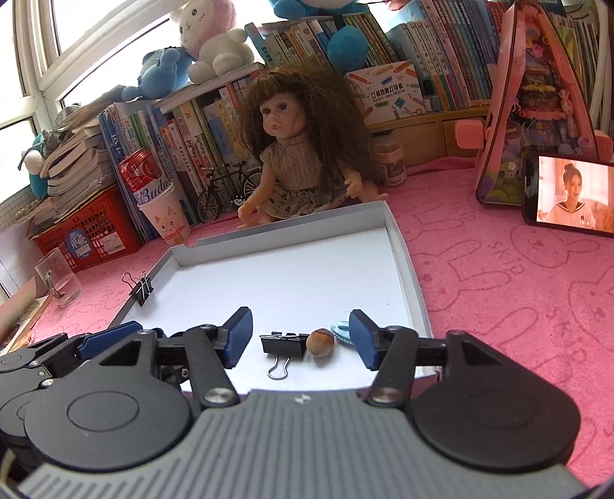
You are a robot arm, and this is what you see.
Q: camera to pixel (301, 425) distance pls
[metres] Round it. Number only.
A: 0.05
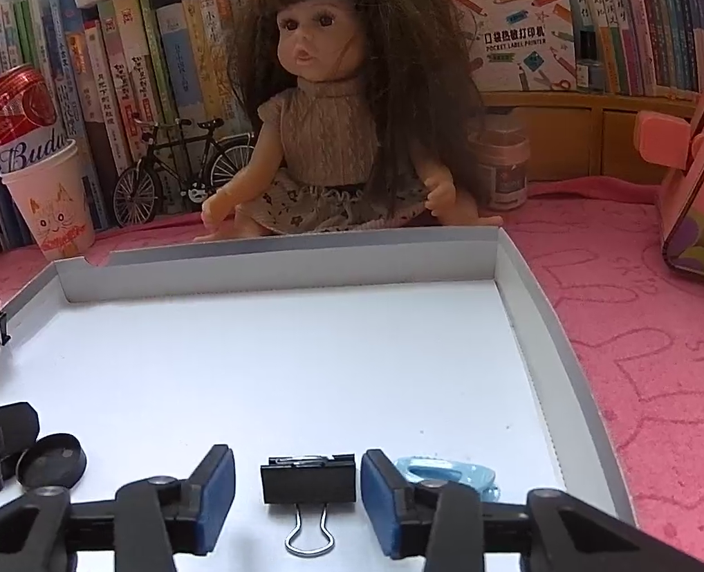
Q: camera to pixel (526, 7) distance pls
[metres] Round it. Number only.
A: 0.40
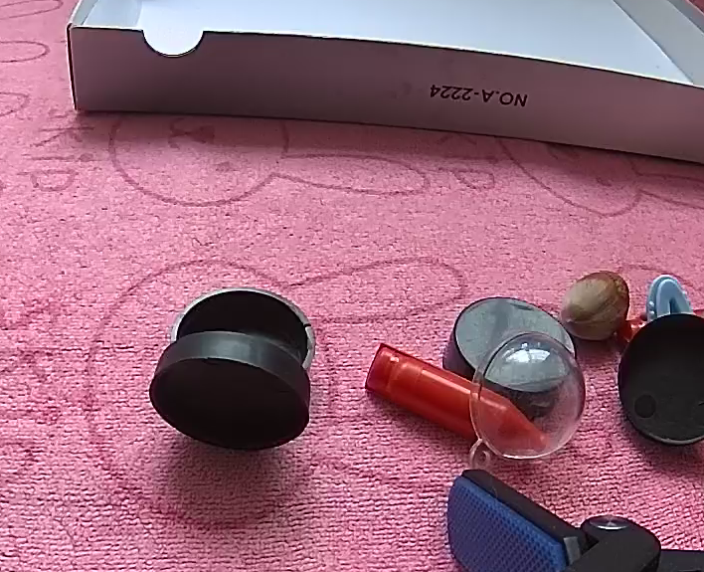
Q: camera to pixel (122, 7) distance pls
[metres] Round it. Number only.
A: 0.31
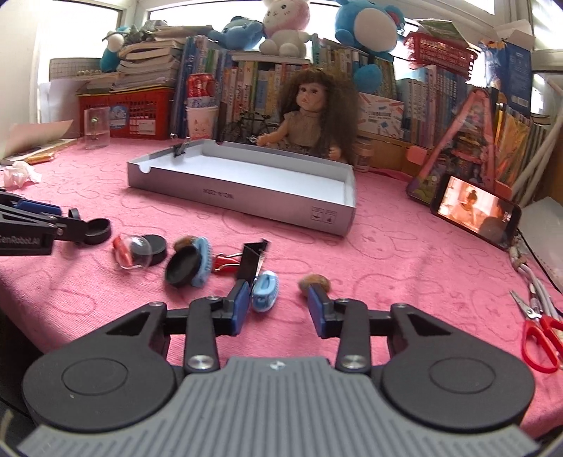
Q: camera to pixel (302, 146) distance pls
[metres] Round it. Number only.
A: 0.57
